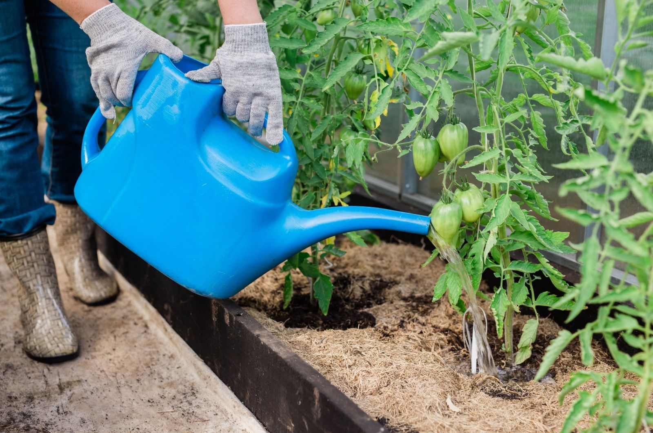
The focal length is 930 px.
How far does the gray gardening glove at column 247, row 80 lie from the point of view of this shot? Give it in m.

1.4

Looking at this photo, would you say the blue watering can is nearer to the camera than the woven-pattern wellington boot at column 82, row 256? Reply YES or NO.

YES

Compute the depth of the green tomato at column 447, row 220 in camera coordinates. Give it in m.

1.3

